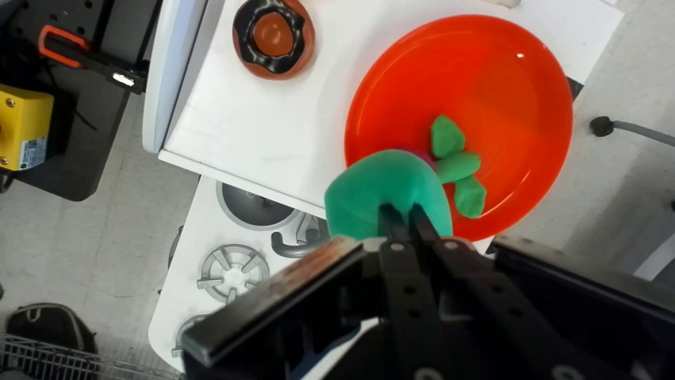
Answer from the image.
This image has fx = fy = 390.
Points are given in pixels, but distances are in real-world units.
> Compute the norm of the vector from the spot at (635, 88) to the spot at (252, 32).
52.8 in
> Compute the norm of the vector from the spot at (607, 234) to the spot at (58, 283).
71.5 in
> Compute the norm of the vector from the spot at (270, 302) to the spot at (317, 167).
9.1 in
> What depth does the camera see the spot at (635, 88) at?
46.3 in
